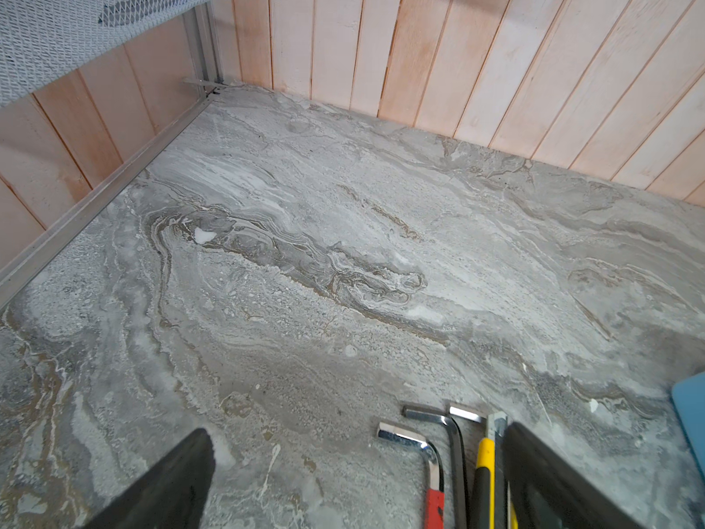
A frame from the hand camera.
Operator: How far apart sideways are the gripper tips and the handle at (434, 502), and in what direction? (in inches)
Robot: Close to 2.0in to the right.
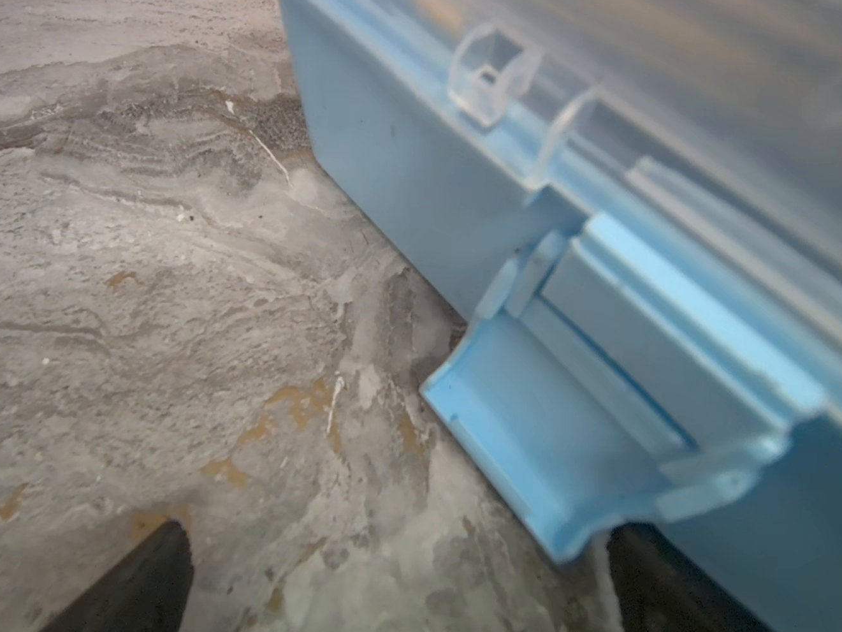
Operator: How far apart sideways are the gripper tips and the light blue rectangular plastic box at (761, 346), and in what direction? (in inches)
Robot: Close to 1.9in to the right.
